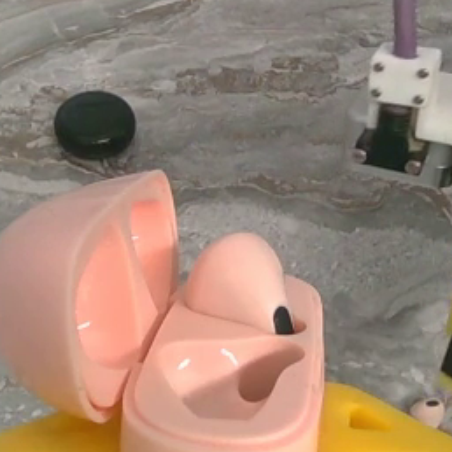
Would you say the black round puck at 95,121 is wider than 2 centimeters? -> yes
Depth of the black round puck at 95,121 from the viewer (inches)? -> The camera is 16.2 inches from the black round puck at 95,121.
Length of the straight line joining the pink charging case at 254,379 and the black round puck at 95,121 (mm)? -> I get 349 millimeters.
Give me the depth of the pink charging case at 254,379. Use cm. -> Depth: 7.4 centimeters.
